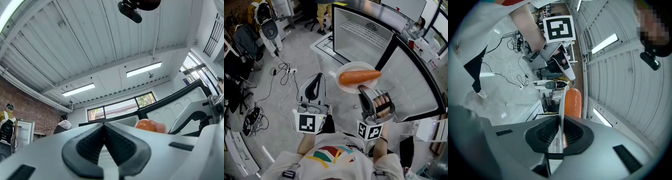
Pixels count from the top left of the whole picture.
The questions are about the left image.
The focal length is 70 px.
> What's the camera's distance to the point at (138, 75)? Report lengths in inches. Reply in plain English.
The distance from the camera to the point at (138, 75) is 114.1 inches.
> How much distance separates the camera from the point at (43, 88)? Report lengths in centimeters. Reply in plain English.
Relative to the camera, the point at (43, 88) sits at a depth of 214.1 centimeters.
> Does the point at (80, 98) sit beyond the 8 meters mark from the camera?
no
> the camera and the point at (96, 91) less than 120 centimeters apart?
no
